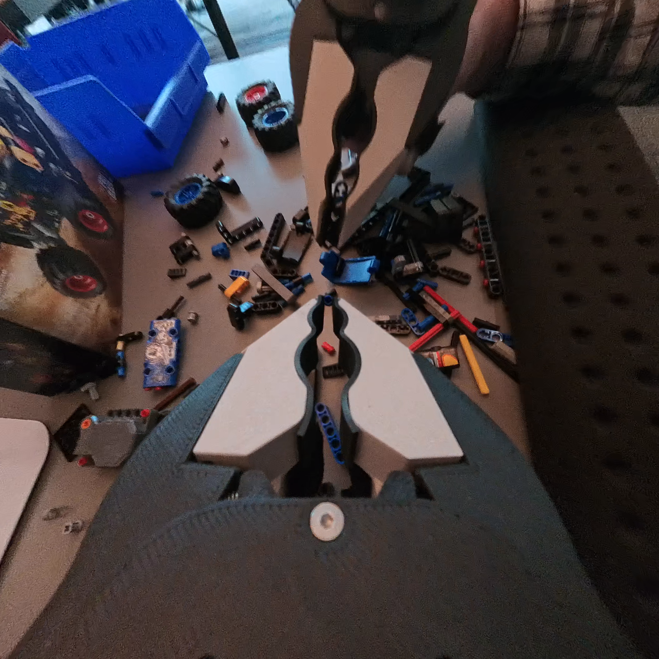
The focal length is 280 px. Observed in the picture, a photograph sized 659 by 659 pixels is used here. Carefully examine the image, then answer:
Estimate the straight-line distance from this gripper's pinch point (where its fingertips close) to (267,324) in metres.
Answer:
0.092

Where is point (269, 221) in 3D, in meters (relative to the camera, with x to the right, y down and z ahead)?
(-0.060, -0.108, 0.277)

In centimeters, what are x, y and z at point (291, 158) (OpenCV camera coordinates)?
(-4.3, -19.2, 31.1)

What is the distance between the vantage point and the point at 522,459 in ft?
0.207

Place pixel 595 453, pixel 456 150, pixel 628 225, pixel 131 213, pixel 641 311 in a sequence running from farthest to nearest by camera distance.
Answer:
pixel 131 213 > pixel 456 150 > pixel 628 225 > pixel 641 311 > pixel 595 453

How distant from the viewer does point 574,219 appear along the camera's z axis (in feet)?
0.591

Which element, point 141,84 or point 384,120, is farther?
point 141,84

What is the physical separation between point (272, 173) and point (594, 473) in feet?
1.155

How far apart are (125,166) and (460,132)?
400mm

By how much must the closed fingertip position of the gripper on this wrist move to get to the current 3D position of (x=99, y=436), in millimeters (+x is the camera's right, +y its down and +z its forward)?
(-159, 89, 39)

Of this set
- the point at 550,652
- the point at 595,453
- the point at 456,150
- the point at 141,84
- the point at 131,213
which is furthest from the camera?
the point at 141,84

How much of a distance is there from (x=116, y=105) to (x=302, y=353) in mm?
367

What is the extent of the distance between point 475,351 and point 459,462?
13.7 cm

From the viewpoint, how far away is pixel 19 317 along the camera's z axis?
0.181m

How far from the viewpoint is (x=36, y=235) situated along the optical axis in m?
0.214

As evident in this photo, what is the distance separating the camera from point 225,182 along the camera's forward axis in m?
0.296

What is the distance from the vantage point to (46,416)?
0.238m

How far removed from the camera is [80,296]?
9.10 inches

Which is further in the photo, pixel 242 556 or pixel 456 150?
pixel 456 150

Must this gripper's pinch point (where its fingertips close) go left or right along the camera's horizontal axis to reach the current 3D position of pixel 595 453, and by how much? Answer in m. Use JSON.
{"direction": "right", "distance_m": 0.124}

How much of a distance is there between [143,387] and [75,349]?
6.1 cm

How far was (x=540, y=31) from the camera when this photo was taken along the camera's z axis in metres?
0.195

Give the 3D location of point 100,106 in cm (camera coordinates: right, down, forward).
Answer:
(-23.6, -23.0, 28.5)

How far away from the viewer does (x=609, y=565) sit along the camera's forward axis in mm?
114

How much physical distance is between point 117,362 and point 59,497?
10.3 cm

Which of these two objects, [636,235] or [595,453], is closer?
[595,453]

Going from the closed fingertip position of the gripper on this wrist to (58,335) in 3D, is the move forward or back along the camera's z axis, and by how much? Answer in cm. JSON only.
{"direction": "forward", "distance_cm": 4.9}
